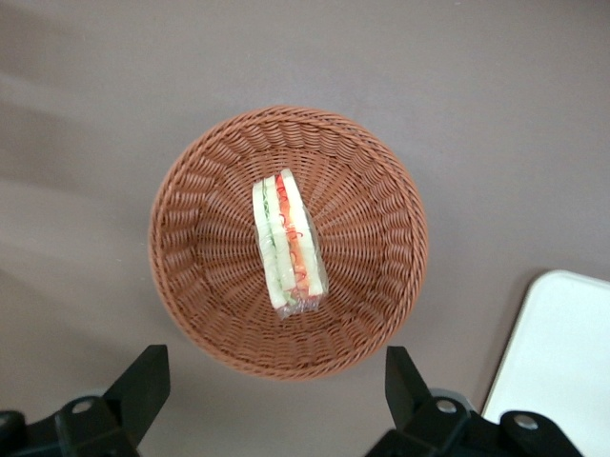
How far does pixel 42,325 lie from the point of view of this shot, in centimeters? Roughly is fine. I'd say 46 cm.
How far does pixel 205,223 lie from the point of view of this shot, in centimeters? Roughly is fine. I'd say 43 cm.
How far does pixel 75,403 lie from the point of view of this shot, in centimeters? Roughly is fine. I'd say 11 cm.
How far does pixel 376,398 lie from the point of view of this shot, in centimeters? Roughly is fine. I'd say 47 cm.
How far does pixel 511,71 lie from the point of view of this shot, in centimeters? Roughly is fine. I'd say 41 cm.
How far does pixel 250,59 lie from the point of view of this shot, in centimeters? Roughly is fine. I'd say 41 cm.
